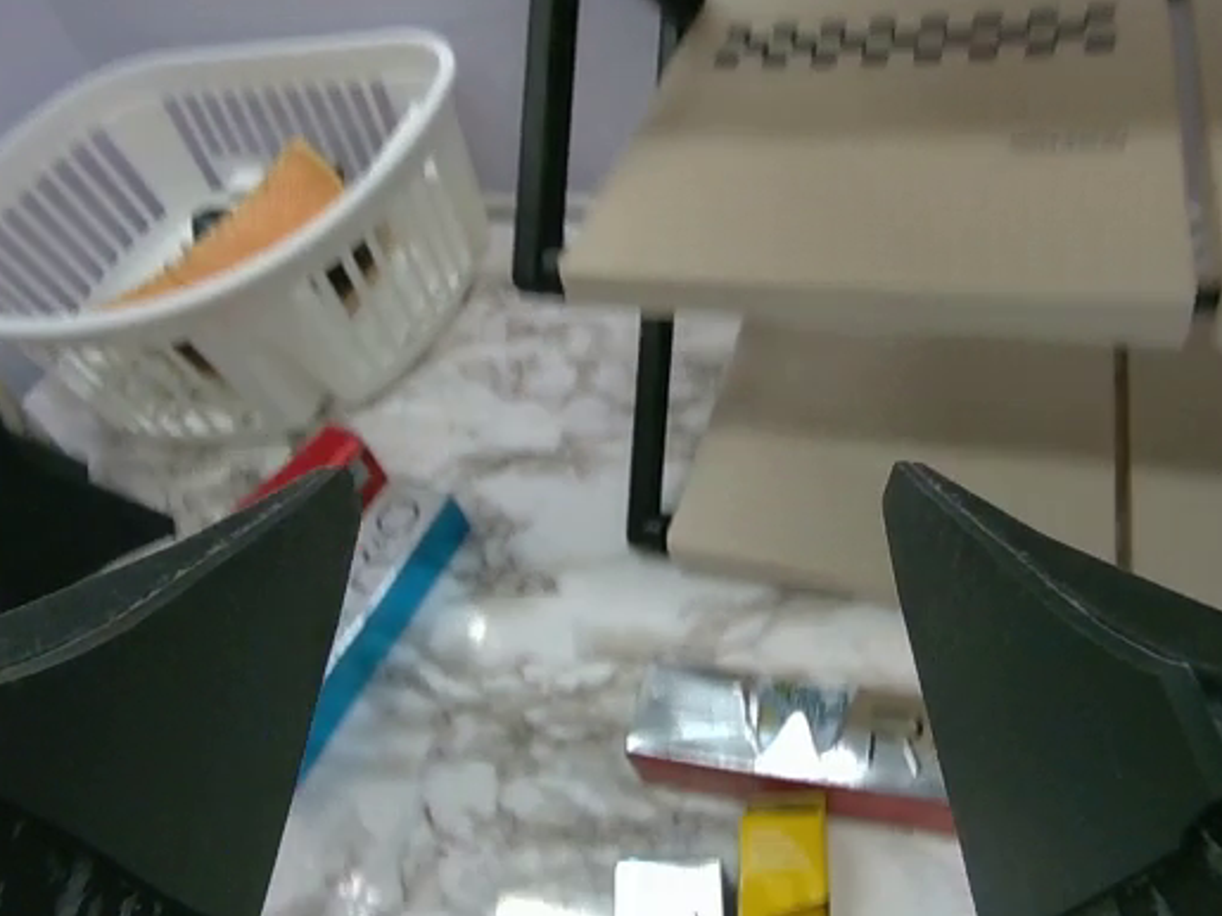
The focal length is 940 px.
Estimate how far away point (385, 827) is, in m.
0.48
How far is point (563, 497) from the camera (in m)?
0.59
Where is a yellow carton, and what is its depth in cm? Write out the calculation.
Position in the image: (781, 872)
Opposite edges: (741, 861), (826, 861)
Size in pixels = 826 − 741 = 85 px
Real size ≈ 3.6 cm
Distance from the camera = focal length × real size / size in pixels = 940 × 3.6 / 85 = 39.8 cm
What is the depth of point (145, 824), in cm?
8.9
